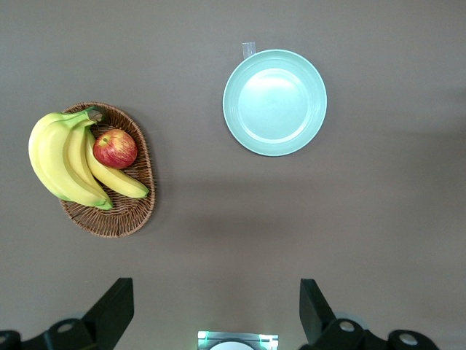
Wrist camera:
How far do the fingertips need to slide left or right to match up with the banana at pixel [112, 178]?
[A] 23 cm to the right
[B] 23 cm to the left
[B] 23 cm to the left
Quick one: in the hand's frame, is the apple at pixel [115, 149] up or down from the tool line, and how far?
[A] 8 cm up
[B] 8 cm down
[A] 8 cm up
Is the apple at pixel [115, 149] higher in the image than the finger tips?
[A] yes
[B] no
[A] yes
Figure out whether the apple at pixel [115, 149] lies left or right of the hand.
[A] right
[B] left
[B] left
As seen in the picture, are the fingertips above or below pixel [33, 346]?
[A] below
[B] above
[B] above
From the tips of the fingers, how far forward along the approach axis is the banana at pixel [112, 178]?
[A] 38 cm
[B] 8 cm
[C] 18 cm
[A] 38 cm
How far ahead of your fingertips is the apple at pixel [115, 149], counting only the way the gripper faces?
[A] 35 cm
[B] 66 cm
[A] 35 cm
